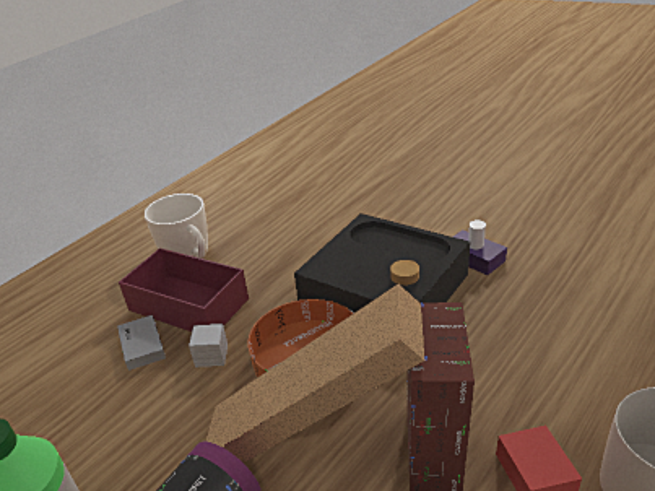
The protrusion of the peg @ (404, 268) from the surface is 11 millimetres.
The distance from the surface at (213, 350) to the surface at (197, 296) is 131 millimetres.
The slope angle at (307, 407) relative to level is 89°.
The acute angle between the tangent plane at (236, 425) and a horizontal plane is 40°.
